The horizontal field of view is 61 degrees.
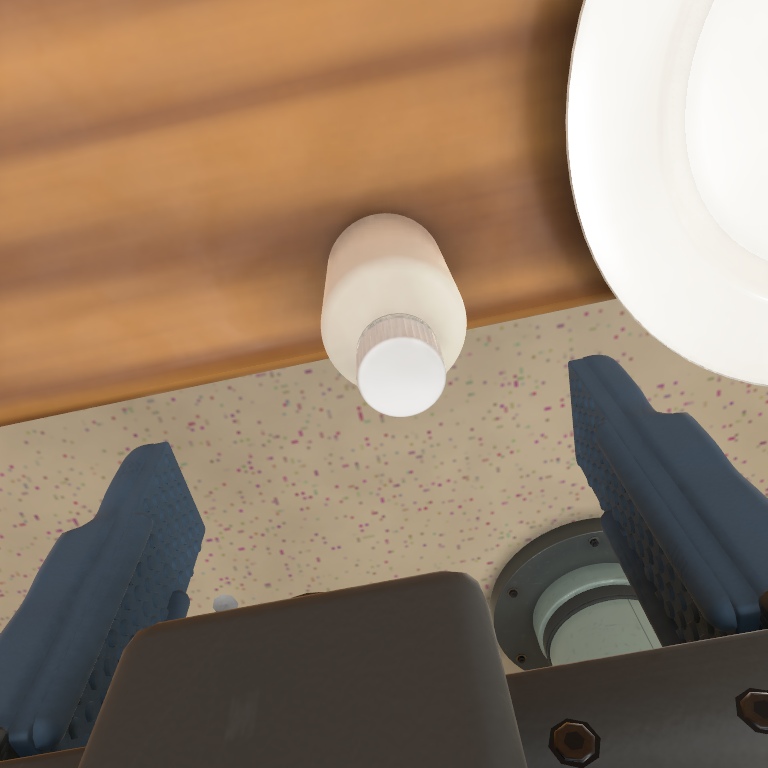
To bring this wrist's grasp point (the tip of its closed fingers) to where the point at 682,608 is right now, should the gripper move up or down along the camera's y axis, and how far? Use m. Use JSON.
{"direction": "down", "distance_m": 0.019}

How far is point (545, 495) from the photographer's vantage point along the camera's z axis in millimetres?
1395

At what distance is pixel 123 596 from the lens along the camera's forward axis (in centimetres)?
11.5

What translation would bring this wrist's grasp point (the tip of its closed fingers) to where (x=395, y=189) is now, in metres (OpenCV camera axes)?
(0.007, -0.097, 0.111)

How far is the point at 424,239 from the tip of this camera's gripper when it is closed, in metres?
0.114

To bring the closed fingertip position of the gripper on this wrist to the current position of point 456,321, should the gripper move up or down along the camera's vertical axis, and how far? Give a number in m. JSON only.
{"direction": "up", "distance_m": 0.036}

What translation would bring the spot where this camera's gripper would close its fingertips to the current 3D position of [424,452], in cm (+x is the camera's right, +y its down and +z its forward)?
(8.5, 12.5, 117.5)

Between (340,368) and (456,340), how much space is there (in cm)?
4.0

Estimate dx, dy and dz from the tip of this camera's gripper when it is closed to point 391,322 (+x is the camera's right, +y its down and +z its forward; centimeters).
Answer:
(0.4, -3.4, 3.3)

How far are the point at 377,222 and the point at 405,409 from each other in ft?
0.318

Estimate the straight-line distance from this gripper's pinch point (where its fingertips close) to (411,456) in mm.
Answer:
1187

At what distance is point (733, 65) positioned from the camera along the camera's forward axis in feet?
0.814

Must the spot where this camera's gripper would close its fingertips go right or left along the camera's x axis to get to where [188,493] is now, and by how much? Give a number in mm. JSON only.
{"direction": "left", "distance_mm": 46}

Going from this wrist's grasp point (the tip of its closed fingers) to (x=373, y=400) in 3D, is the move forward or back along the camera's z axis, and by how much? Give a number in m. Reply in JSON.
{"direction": "forward", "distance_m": 0.030}

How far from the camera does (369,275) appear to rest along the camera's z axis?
20.5cm

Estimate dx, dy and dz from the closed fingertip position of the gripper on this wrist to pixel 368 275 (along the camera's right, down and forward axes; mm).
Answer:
(-3, -50, 48)

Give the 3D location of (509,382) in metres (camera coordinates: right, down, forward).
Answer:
(0.247, -0.003, 1.269)

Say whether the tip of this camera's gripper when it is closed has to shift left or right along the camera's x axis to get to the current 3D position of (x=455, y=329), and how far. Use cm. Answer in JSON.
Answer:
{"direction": "right", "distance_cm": 2.5}

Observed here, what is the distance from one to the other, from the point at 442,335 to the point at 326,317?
39mm

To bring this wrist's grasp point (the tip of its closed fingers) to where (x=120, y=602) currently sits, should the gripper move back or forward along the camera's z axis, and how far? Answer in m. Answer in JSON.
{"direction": "back", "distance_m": 0.045}
